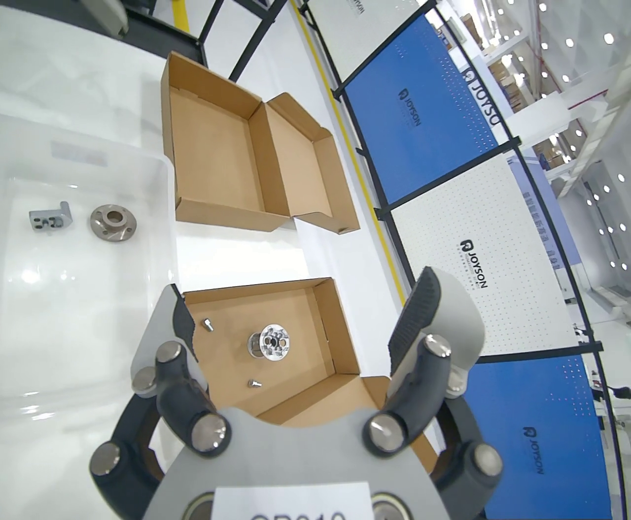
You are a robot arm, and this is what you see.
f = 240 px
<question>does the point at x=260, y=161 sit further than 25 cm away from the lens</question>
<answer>Yes.</answer>
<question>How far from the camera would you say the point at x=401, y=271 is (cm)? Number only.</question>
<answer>215.4</answer>
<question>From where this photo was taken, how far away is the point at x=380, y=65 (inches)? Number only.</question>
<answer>83.3</answer>
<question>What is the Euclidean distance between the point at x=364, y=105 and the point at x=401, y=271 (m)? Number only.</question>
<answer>1.654</answer>
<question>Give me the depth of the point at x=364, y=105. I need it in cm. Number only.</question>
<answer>223.3</answer>
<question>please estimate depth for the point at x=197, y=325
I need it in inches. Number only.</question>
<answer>14.0</answer>
